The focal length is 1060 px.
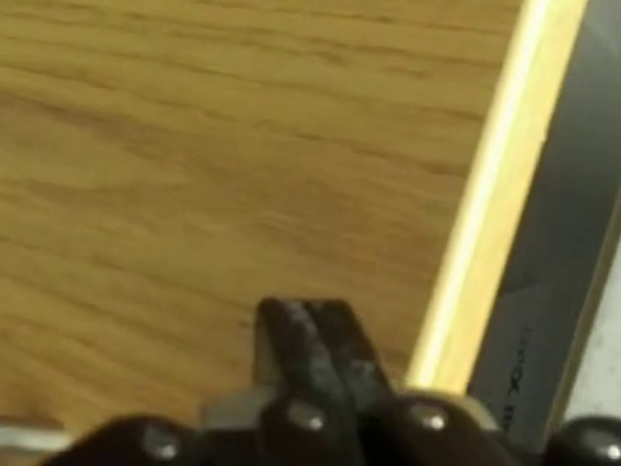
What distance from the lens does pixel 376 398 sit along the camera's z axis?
13.9cm

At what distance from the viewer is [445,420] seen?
0.132 m

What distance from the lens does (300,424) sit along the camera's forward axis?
5.00 inches

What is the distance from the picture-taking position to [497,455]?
0.416ft

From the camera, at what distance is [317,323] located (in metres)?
0.158

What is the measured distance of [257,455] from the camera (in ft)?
0.395

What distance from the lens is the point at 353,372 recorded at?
145 millimetres

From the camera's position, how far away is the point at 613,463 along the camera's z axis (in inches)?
4.90
